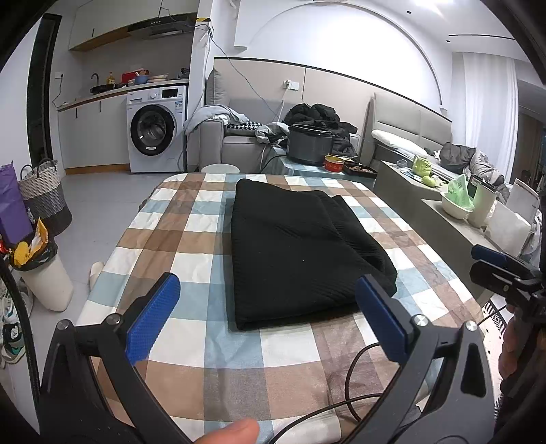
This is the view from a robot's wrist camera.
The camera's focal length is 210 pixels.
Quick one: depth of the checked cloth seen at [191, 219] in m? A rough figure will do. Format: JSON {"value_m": 0.5}
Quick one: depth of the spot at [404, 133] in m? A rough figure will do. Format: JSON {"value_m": 2.8}
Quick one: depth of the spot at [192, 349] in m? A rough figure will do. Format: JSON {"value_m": 0.2}
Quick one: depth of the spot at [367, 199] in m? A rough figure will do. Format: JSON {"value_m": 0.7}
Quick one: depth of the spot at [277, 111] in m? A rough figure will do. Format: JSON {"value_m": 2.5}
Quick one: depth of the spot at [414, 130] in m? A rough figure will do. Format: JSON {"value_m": 2.8}
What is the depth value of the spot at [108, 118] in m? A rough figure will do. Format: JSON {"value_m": 1.8}
